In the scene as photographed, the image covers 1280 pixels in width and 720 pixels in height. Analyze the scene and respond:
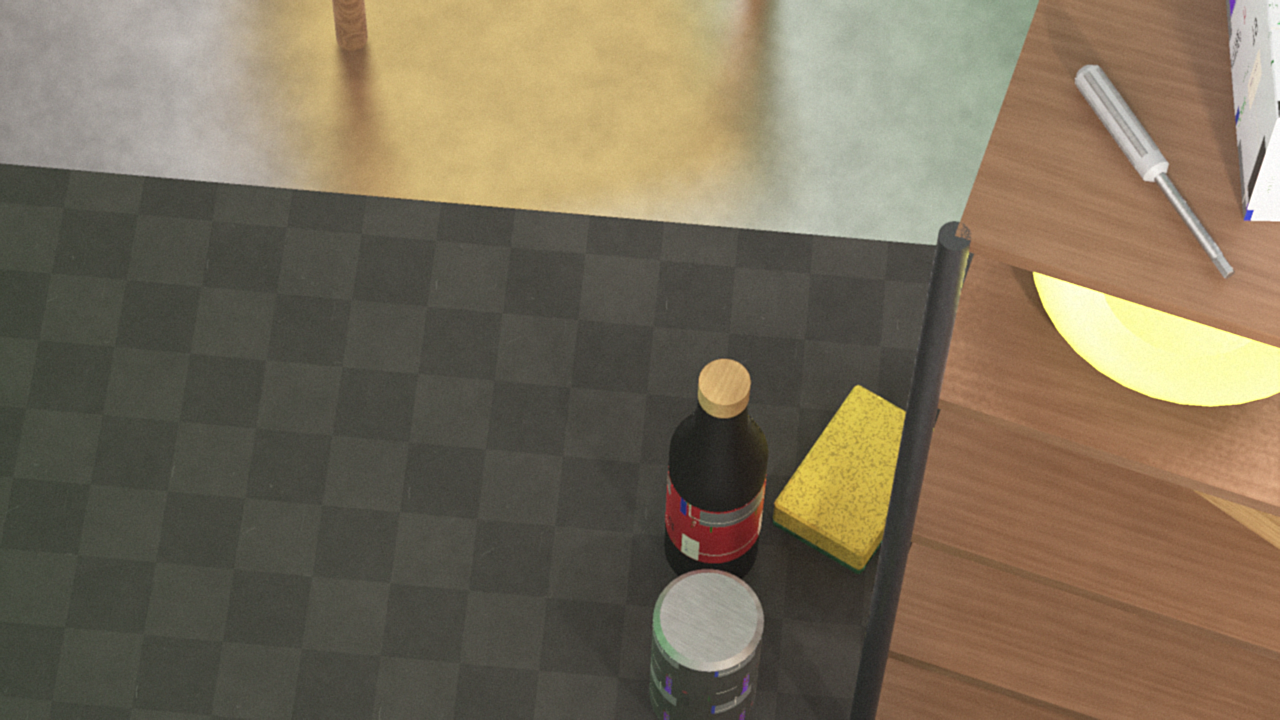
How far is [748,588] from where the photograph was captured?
7.174 ft

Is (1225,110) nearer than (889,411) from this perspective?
Yes

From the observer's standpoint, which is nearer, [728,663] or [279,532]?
[728,663]

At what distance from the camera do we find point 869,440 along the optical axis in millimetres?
2332

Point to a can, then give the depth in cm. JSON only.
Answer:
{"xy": [705, 648], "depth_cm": 216.6}

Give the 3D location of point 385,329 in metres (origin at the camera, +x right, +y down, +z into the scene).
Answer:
(-0.167, -0.020, 2.398)

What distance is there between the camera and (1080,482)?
6.510ft

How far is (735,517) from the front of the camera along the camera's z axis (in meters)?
2.23

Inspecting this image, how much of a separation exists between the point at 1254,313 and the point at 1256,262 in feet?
0.09

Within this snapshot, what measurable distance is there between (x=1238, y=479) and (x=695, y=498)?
1.567 ft

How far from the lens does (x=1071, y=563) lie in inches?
77.25

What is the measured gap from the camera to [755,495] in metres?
2.22

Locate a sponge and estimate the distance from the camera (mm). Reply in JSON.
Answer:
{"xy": [845, 482], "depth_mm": 2319}

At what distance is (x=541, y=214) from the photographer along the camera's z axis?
2.44 meters

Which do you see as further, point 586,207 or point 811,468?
point 586,207

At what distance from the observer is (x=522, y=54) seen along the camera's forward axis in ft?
10.55

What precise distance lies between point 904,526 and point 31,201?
758mm

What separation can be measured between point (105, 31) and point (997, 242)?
66.27 inches

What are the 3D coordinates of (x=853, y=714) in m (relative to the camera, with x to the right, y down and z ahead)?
(0.128, 0.213, 2.199)
